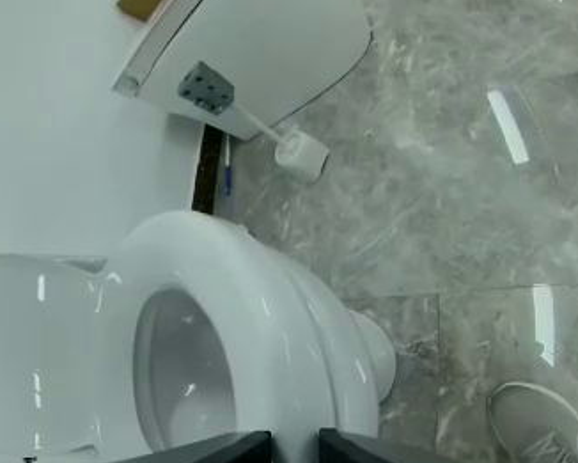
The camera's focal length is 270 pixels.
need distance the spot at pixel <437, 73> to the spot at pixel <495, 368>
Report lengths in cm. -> I'd say 61.4 cm.
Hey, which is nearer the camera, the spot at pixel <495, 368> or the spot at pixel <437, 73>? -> Looks like the spot at pixel <495, 368>.
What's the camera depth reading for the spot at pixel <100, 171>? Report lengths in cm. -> It's roughly 78.0 cm from the lens.
